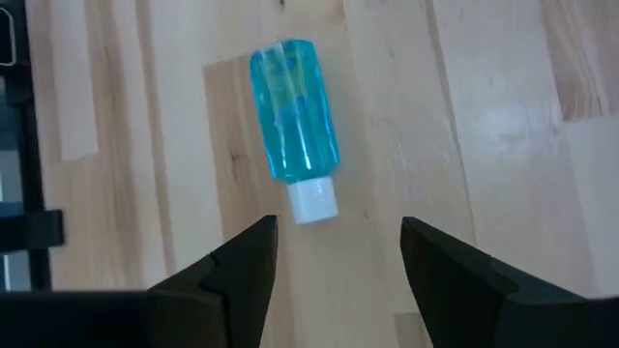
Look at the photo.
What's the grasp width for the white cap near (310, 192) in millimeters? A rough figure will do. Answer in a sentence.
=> It's about 22 mm across.
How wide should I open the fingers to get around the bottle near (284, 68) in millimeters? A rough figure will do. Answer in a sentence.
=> I'd estimate 35 mm.
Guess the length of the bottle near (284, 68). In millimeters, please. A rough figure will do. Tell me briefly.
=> Estimated 90 mm.
